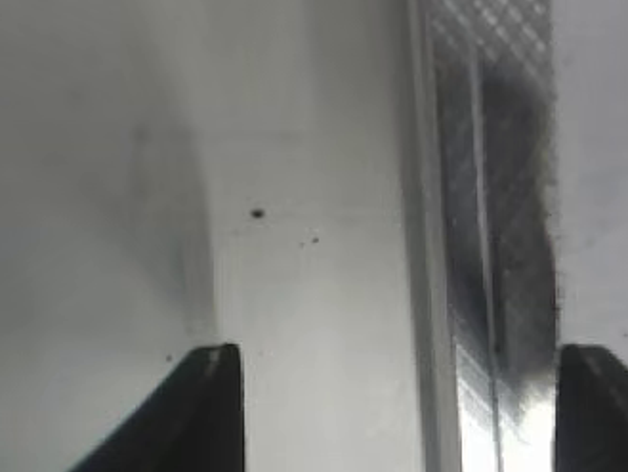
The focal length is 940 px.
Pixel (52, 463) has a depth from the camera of 14.0 cm.
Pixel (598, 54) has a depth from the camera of 12.1 cm.
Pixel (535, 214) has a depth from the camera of 12.7 cm.
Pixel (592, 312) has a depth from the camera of 13.4 cm.
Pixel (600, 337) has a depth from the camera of 13.5 cm.
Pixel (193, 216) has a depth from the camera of 12.9 cm.
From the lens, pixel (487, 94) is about 12.0 cm away.
